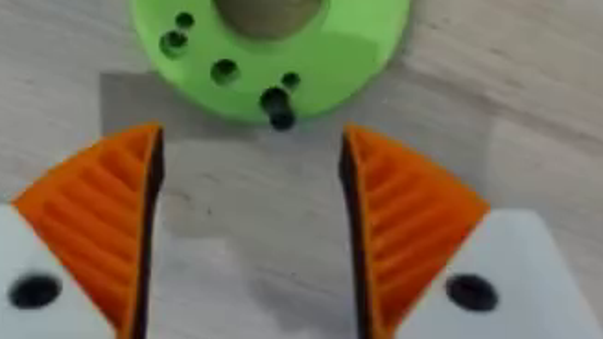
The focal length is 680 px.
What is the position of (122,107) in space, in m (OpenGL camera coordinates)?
(-0.066, 0.023, -0.243)

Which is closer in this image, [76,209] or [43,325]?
[43,325]

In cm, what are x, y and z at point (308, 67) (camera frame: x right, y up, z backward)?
(0.2, 3.4, -22.4)

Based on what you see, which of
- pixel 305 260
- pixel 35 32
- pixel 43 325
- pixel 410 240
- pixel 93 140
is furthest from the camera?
pixel 305 260

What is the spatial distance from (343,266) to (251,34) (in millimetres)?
105

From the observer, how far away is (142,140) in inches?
6.24

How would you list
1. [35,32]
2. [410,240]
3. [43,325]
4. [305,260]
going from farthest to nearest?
[305,260], [35,32], [410,240], [43,325]

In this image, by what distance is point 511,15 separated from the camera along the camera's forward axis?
0.781 feet

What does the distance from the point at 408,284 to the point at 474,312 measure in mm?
13

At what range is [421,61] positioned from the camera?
24.3 cm

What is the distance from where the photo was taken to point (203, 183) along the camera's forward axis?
0.26 meters

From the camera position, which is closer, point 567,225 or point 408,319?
point 408,319

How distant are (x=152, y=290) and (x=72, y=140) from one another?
7.3 cm

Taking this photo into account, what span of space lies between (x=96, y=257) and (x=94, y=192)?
0.02m

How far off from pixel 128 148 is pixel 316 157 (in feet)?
0.37

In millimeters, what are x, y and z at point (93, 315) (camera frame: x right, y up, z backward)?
(-34, -24, -109)

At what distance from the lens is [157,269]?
0.905 ft

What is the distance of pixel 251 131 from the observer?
0.25 m

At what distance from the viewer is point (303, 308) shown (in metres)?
0.29

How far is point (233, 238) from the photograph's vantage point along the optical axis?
0.27 meters

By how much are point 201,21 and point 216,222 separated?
8.9 cm

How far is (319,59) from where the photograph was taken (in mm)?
223

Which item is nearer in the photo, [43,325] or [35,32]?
[43,325]
